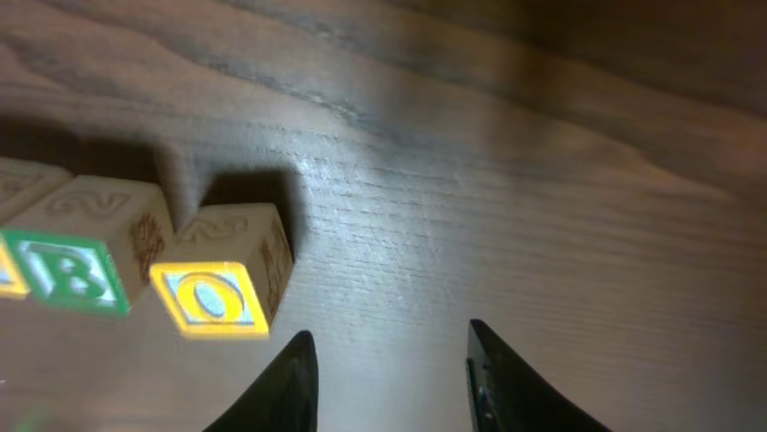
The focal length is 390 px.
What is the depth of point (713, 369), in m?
0.156
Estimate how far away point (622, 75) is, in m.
0.098
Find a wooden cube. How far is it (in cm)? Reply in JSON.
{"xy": [222, 270], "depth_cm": 10.5}
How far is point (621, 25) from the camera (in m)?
0.092
